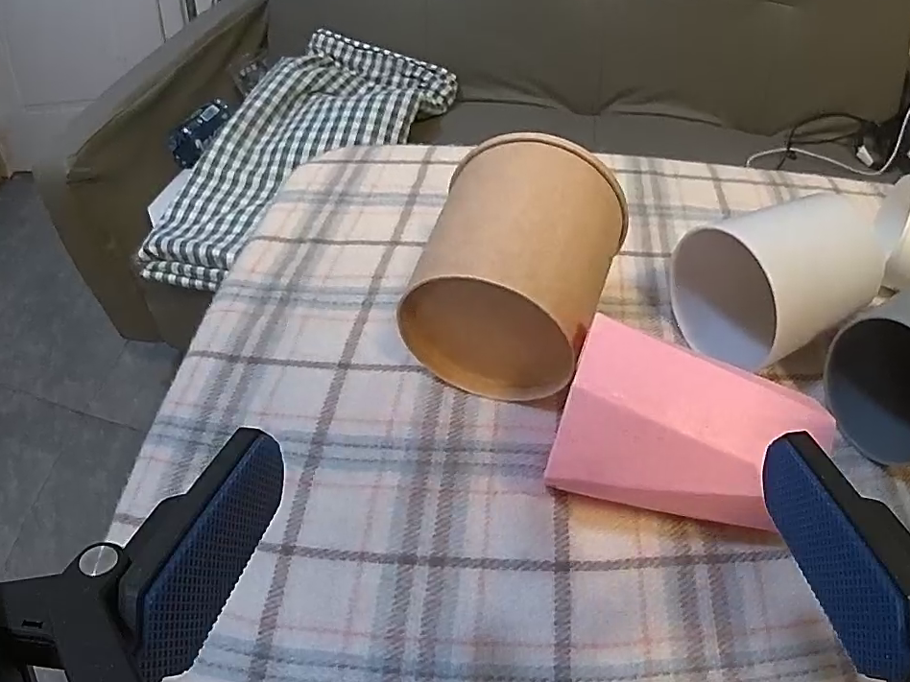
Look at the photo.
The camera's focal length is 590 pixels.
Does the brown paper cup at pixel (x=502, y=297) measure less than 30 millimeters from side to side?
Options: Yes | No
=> No
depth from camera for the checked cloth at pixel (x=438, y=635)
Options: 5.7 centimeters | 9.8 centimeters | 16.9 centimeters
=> 16.9 centimeters
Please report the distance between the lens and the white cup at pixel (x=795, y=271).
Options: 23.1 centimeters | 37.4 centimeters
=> 23.1 centimeters
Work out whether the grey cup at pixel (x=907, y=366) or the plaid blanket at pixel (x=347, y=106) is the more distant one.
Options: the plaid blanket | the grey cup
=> the plaid blanket
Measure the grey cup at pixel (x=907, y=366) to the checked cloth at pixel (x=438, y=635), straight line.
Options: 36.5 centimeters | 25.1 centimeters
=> 25.1 centimeters
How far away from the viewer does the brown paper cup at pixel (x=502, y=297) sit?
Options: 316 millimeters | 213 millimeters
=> 213 millimeters
